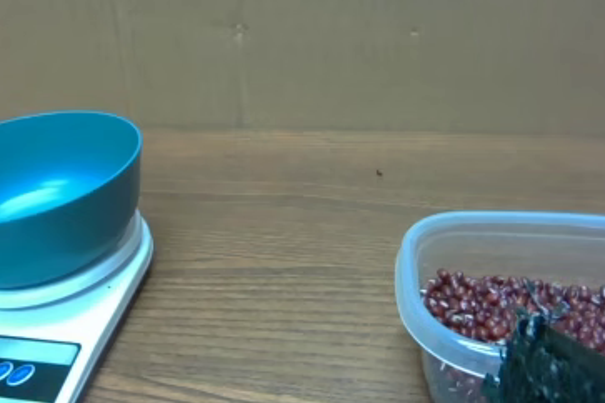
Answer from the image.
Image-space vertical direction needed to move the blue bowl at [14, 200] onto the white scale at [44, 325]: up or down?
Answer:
down
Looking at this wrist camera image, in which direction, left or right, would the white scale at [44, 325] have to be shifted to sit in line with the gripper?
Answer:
right
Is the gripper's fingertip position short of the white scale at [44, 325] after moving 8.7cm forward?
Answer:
Yes
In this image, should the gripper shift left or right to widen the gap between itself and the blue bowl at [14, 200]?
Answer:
right
